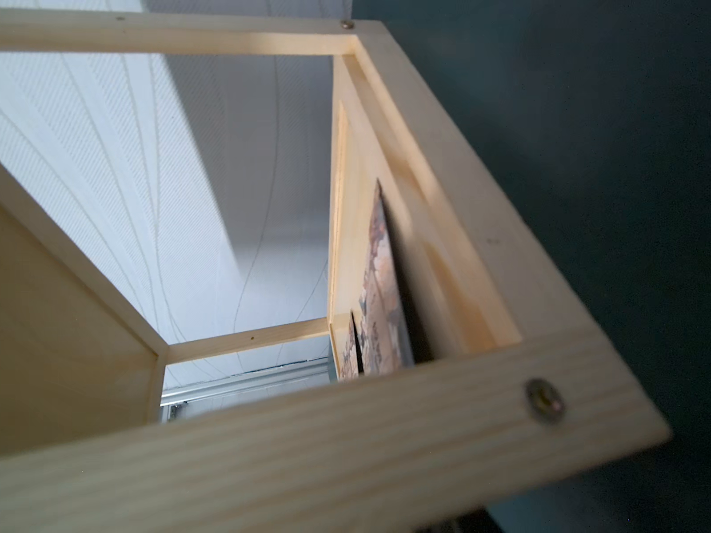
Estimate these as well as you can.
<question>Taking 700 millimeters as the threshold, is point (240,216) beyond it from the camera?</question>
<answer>no</answer>
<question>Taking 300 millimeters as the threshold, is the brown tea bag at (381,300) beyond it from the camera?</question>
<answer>no</answer>
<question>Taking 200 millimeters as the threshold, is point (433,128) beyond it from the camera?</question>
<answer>no</answer>
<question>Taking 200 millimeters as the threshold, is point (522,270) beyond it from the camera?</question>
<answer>no</answer>
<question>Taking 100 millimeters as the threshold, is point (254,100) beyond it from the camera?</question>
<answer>yes</answer>
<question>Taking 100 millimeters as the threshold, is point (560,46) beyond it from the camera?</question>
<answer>no</answer>
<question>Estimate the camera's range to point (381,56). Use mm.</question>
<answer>about 136 millimeters</answer>
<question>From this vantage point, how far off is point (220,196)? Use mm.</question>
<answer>about 339 millimeters</answer>
